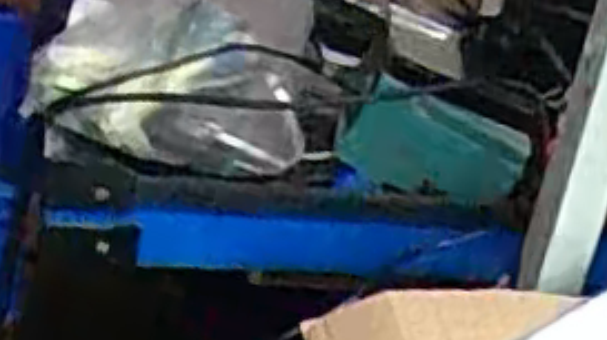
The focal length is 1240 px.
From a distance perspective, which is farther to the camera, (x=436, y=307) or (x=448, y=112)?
(x=448, y=112)

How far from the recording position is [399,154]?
1016 mm

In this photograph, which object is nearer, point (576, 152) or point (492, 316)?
point (492, 316)

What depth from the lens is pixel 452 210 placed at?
96.5 cm

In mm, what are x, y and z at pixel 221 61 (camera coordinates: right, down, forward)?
(-62, -83, 954)

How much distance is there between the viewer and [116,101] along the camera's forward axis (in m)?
0.935

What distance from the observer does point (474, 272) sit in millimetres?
978

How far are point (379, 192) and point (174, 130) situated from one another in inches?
6.49

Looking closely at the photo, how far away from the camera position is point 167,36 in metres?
0.990

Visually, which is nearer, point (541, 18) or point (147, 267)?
point (147, 267)

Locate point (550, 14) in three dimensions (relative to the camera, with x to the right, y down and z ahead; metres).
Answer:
(0.232, -0.147, 1.158)

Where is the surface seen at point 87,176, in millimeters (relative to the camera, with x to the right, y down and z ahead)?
(-154, 5, 908)

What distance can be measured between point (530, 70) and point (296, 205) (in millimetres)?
213

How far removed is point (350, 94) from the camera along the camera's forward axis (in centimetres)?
100.3

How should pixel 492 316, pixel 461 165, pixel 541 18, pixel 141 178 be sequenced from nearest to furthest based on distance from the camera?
pixel 492 316, pixel 141 178, pixel 461 165, pixel 541 18

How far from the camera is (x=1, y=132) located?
3.652ft

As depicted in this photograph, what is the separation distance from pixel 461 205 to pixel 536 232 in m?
0.066

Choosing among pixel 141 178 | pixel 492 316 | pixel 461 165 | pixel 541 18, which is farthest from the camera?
pixel 541 18

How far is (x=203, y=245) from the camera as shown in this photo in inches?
37.02

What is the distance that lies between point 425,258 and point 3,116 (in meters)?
0.410

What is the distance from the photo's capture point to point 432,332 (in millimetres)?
800

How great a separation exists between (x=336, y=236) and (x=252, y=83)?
0.451ft

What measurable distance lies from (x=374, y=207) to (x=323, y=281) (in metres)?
0.087
